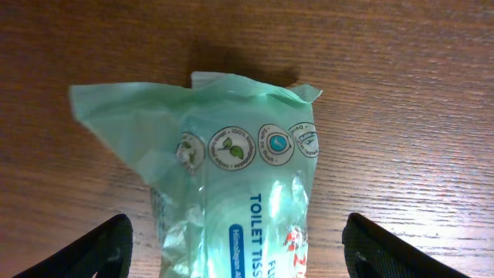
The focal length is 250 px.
**Question:** From where this photo was taken, how far away is the pack at (x=232, y=170)? Reply in plain English.
**Answer:** The pack at (x=232, y=170) sits about 8.0 centimetres away.

**Question:** How do I reposition the tool tip sideways and up or down so it's aimed at the pack at (x=232, y=170)? Reply in plain English.
**Answer:** Translate 0.4 centimetres to the left and 2.8 centimetres up.

